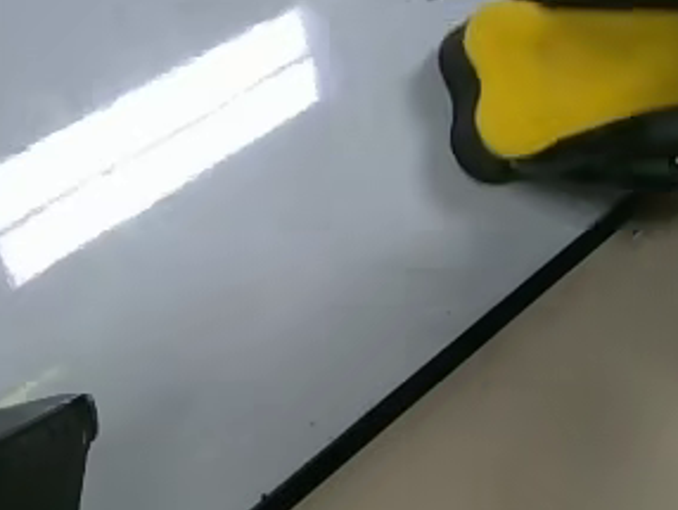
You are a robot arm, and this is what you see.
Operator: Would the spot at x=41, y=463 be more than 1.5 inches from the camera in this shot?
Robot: yep
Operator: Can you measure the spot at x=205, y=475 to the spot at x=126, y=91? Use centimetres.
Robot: approximately 6.7 centimetres
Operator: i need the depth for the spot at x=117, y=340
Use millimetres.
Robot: approximately 153 millimetres
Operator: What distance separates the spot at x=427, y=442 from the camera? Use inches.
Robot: approximately 7.4 inches
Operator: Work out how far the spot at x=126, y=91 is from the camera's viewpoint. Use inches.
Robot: approximately 6.4 inches
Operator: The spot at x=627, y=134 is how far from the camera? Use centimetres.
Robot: approximately 18.5 centimetres
